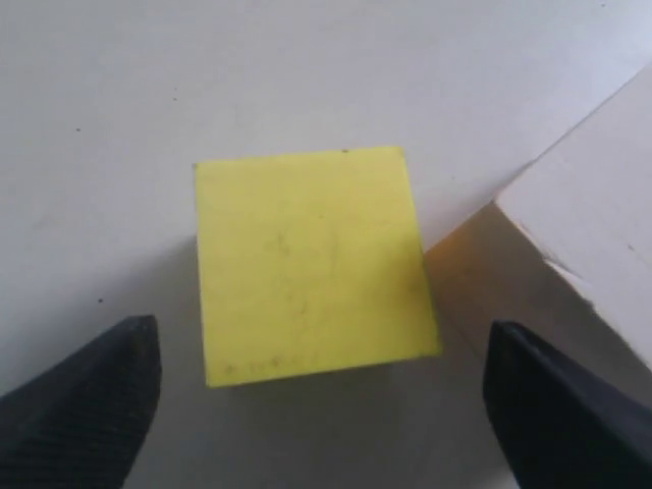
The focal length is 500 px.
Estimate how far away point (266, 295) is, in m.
0.128
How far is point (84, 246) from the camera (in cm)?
18.7
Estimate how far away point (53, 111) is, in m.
0.203
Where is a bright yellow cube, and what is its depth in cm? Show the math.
Location: (313, 275)
Opposite edges: (200, 275), (421, 247)
Size in the image = sqrt((421 - 200)^2 + (275 - 247)^2) = 223 px
Actual size ≈ 5.9 cm
Distance from the camera = focal length * actual size / size in the image = 500 * 5.9 / 223 = 13.2 cm
